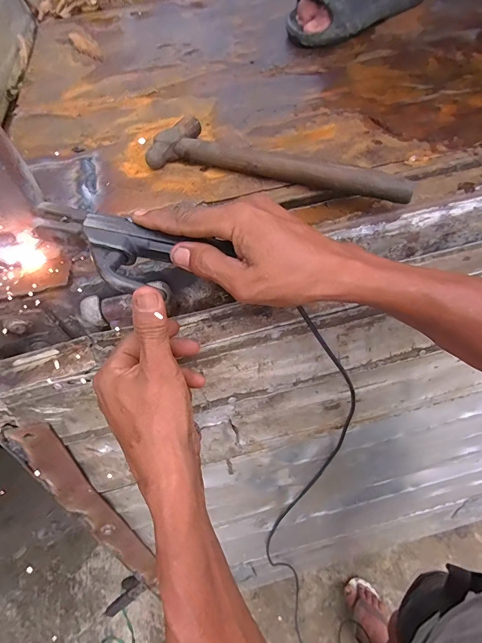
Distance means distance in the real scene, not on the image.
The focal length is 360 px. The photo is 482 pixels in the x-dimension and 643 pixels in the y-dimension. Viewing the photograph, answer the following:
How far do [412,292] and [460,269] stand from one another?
150mm

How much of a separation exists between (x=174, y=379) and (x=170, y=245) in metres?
0.106

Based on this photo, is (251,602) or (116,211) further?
(251,602)

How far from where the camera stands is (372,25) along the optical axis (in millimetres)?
598

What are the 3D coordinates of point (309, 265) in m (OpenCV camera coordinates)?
(0.049, -0.040, 0.258)

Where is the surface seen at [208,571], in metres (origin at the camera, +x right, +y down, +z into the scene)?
(-0.022, 0.170, 0.246)

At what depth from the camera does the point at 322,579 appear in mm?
1184

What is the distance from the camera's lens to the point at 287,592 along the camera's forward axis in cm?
117.4

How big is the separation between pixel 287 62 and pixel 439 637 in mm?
749

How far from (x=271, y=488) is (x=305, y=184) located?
1.445 feet

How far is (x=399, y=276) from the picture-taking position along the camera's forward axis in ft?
0.891

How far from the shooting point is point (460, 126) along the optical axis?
0.416m

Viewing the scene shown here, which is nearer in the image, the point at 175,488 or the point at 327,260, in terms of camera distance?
the point at 175,488

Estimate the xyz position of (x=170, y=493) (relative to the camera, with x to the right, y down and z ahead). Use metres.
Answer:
(-0.047, 0.113, 0.238)

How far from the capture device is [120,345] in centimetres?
29.9

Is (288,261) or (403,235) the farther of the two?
(403,235)

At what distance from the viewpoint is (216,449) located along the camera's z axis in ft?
1.460

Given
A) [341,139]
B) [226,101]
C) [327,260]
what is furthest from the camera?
[226,101]

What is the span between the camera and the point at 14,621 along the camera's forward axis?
1.178 meters

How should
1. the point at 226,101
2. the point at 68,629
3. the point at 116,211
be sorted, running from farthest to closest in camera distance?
the point at 68,629, the point at 226,101, the point at 116,211

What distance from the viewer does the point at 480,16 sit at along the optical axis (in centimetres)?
60.9

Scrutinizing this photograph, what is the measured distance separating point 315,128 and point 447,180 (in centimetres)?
16.5

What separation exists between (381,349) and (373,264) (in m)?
0.150
